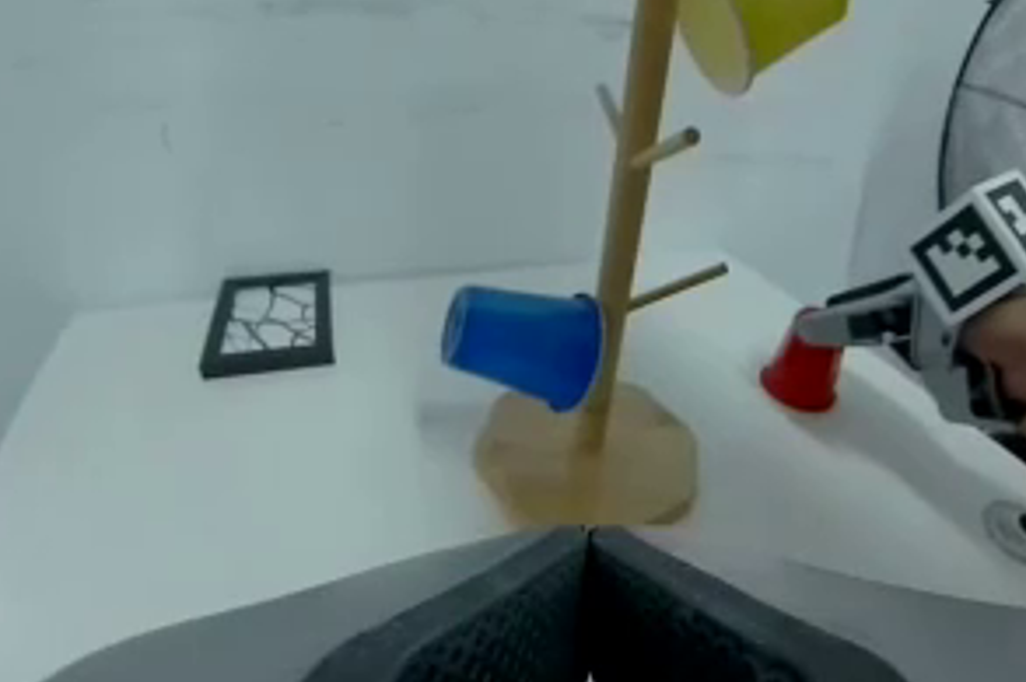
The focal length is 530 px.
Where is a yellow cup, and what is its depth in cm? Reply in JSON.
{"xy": [751, 8], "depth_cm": 22.6}
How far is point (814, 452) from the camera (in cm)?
39.8
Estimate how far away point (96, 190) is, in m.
0.40
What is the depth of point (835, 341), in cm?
39.3
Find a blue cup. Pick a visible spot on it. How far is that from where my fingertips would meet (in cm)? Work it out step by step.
Where the fingertips would meet: at (612, 515), depth ≈ 11.0 cm
Blue cup: at (534, 344), depth ≈ 28.6 cm
Ahead = object depth - fingertip depth = 28.6 - 11.0 = 17.6 cm
Right of the fingertips ≈ -3.1 cm
Down from the fingertips ≈ -1.4 cm
Total distance = √(ahead² + right² + down²) = √(17.6² + (-3.1)² + (-1.4)²) = 17.9 cm
